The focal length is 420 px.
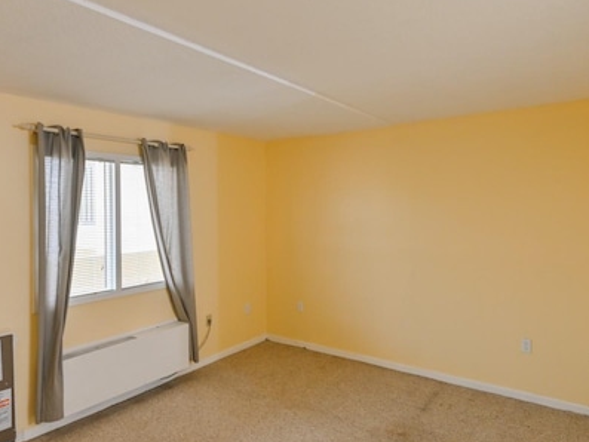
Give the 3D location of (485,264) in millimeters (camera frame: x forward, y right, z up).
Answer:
(3389, 1593, -358)

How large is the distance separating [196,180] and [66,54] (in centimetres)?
204

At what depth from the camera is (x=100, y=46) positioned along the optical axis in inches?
77.1

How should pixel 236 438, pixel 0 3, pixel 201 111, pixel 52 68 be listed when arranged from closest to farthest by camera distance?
pixel 0 3 → pixel 52 68 → pixel 236 438 → pixel 201 111

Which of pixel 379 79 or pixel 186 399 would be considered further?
pixel 186 399

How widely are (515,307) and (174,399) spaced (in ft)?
9.24

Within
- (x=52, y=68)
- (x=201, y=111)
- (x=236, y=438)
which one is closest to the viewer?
(x=52, y=68)

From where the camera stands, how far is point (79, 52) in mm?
2036

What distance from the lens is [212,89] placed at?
8.82 feet

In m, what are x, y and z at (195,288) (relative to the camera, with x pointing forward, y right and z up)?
(4.01, -0.92, -0.63)

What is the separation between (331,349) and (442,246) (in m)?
1.62

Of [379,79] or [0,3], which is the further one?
[379,79]

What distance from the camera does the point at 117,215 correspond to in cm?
350

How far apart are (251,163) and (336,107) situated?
171 centimetres

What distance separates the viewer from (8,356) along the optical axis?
282cm

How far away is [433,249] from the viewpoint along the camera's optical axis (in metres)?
3.66

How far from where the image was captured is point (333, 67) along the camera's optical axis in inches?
89.3

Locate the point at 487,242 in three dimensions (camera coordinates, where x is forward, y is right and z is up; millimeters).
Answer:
(3378, 1602, -174)

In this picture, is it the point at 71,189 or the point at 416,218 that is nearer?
the point at 71,189

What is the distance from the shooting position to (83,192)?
3252mm

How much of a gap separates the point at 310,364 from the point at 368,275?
3.39 ft

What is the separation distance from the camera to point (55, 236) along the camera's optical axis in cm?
296

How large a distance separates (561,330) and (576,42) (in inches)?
84.7
